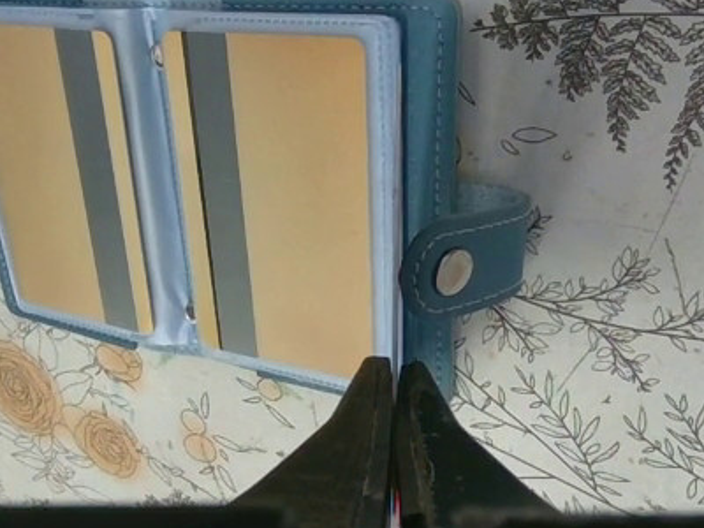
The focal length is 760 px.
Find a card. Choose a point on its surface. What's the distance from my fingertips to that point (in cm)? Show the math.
Where the fingertips would meet: pixel (397, 373), depth ≈ 14.9 cm
Card: pixel (44, 76), depth ≈ 19.5 cm
Ahead = object depth - fingertip depth = 19.5 - 14.9 = 4.6 cm
Right of the fingertips ≈ -9.1 cm
Down from the fingertips ≈ -7.1 cm
Straight-line distance = √(ahead² + right² + down²) = √(4.6² + (-9.1)² + (-7.1)²) = 12.4 cm
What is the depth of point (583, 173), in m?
0.164
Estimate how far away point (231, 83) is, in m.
0.171
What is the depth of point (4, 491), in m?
0.306
